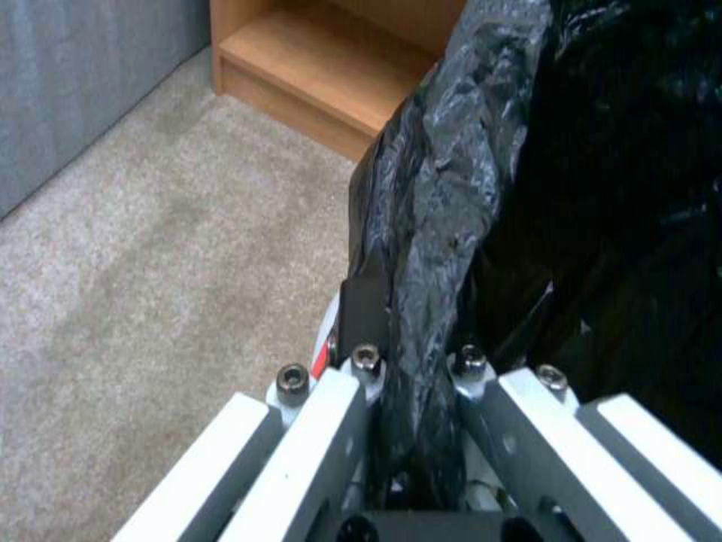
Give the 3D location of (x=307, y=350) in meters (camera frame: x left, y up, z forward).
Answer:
(0.061, -0.070, 0.426)

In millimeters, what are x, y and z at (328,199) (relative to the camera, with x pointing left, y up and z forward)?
(48, 80, 561)

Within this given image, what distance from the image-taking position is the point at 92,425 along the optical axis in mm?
334

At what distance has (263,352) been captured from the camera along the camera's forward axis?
16.21 inches

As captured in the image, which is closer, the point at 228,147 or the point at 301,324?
the point at 301,324

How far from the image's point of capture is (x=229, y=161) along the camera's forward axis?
21.79 inches

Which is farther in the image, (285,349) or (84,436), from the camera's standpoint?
(285,349)

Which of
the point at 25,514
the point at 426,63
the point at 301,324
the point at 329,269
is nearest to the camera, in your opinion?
the point at 25,514

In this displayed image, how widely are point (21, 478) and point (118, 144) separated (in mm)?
343

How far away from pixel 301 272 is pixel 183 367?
0.16 meters

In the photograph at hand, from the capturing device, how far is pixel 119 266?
1.382 feet

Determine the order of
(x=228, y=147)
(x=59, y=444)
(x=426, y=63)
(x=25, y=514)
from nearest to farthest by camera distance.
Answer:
(x=25, y=514), (x=59, y=444), (x=228, y=147), (x=426, y=63)

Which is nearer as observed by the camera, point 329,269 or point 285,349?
point 285,349

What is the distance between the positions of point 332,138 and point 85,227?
35.5 centimetres

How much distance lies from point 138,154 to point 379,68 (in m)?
0.41

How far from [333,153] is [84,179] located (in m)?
0.35

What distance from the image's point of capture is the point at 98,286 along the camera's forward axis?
0.40m

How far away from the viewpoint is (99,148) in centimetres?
50.2

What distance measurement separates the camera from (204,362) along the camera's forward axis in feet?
1.28

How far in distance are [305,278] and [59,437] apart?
27.1cm

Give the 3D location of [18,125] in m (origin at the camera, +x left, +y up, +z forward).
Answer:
(0.369, 0.117, 0.392)

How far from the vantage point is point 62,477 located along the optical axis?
309 mm

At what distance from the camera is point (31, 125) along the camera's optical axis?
405mm
